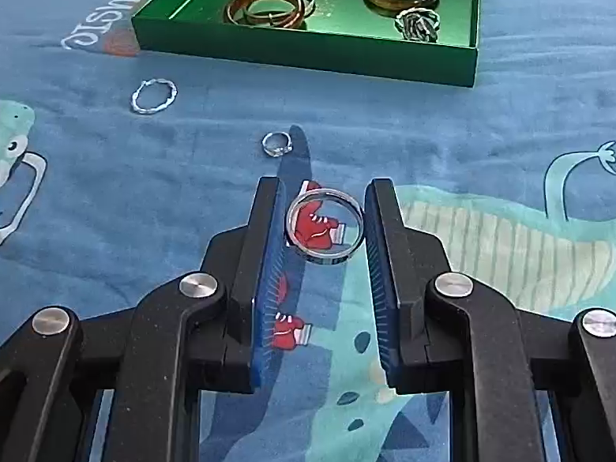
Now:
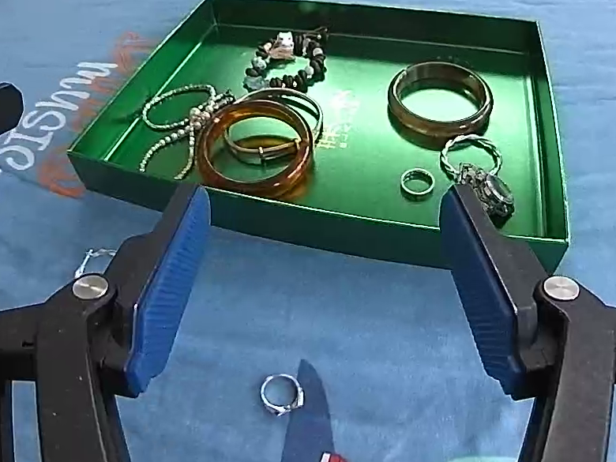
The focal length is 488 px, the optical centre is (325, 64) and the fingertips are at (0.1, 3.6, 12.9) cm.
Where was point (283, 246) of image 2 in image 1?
[281, 67]
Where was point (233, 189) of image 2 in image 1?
[248, 27]
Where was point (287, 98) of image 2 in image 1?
out of view
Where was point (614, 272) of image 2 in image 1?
[522, 84]
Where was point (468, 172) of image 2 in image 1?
[414, 23]
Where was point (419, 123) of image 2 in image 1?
[384, 0]
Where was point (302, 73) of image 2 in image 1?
out of view
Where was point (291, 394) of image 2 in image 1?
[284, 143]
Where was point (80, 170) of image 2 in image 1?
[139, 31]
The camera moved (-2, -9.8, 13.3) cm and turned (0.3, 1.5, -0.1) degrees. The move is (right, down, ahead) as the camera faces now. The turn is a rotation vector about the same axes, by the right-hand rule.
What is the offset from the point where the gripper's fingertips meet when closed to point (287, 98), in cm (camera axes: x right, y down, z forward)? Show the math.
Same point in image 1: out of view, so can't triangulate
Depth ≈ 35.9 cm
Right of the camera = (x − centre x) × depth ÷ focal length = (287 − 325) × 35.9 ÷ 488 = -2.8 cm
Down from the camera = (y − centre y) × depth ÷ focal length = (98 − 64) × 35.9 ÷ 488 = 2.5 cm
From the fingertips = (right, down, depth) − fingertips = (-2.8, 2.5, 35.9) − (0.1, 3.6, 12.9) = (-2.9, -1.1, 23.0) cm
Between the fingers? no
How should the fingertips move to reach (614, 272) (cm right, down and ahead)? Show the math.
Same point in image 1: (522, 84)
Lens distortion: too large to triangulate
Depth ≈ 21.9 cm
Right of the camera ≈ 16.1 cm
Down from the camera ≈ 11.6 cm
From the fingertips = (right, down, depth) − fingertips = (16.1, 11.6, 21.9) − (0.1, 3.6, 12.9) = (16.0, 8.0, 9.0) cm
Between the fingers? no
